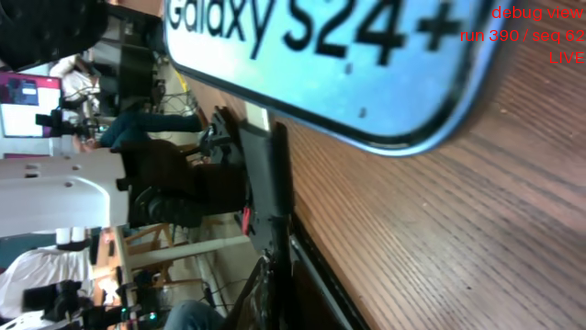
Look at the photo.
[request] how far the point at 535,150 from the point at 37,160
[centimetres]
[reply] About 36.6 centimeters
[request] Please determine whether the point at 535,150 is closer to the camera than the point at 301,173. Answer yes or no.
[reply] Yes
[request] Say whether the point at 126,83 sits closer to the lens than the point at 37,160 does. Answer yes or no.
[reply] No
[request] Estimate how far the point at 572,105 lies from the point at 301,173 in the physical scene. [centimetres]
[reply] About 23.1 centimeters
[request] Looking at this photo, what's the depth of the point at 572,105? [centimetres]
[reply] About 16.2 centimeters
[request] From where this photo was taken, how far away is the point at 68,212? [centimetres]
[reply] About 25.2 centimeters
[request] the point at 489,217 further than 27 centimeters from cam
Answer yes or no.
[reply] No
